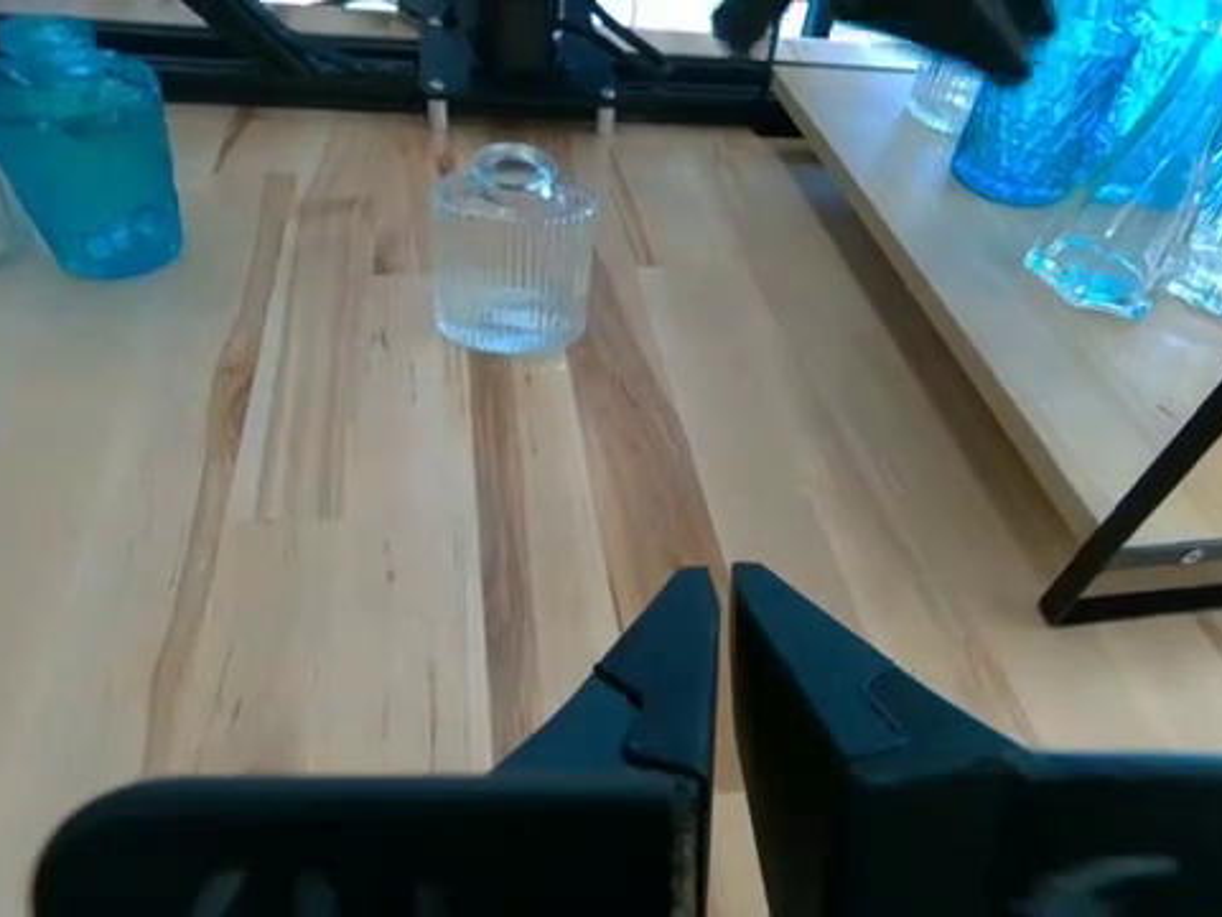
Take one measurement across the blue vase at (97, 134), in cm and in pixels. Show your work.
Actual size ≈ 6.9 cm
Opposite edges: (13, 187), (158, 96)
Apparent size = √((158 − 13)² + (187 − 96)²) = 171 px
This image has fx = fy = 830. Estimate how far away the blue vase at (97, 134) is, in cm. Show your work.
Depth = focal length × actual size ÷ apparent size = 830 × 6.9 ÷ 171 = 33.5 cm
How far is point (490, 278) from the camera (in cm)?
35.0
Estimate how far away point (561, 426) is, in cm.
34.4
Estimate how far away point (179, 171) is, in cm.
44.6
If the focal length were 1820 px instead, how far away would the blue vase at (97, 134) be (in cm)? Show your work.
Depth = focal length × actual size ÷ apparent size = 1820 × 6.9 ÷ 171 = 73.4 cm
